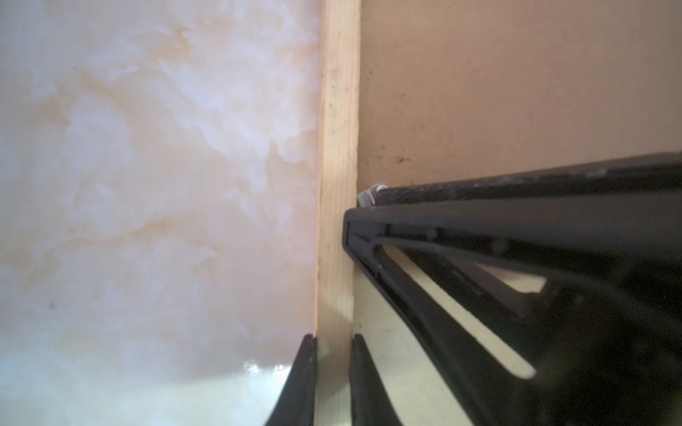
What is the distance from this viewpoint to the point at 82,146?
3.84 inches

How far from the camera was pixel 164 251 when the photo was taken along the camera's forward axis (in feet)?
0.338

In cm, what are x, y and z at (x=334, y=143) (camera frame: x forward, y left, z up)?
(9.4, -0.1, 2.5)

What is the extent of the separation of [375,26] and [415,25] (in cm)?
1.9

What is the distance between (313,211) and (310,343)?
0.166 ft

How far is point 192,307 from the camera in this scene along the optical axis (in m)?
0.105

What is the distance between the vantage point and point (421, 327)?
69mm

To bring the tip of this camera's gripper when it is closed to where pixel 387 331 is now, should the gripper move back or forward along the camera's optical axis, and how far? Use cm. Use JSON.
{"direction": "forward", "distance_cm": 1.9}

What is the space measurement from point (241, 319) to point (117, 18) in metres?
0.129

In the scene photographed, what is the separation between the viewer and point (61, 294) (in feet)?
0.324

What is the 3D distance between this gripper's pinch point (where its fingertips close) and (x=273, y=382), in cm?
3.9

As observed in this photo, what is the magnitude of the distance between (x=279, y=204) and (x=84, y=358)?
10.2cm

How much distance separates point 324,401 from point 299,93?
11.9 cm

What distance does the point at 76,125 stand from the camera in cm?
9.7

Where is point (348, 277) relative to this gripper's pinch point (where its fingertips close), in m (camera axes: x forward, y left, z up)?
(-0.001, -0.007, 0.027)

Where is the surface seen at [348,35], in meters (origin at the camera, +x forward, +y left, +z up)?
(0.096, -0.006, 0.067)

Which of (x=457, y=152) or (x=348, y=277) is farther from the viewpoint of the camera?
(x=457, y=152)

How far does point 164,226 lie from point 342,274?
0.079 meters

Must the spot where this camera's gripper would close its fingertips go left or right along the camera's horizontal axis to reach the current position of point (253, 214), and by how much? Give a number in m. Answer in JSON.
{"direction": "left", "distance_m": 0.035}

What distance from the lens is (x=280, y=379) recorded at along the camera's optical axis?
111 mm

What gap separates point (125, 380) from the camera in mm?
103

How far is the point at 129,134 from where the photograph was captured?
0.099m

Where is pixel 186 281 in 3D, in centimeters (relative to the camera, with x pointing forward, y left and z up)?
(10.4, 6.4, -2.8)
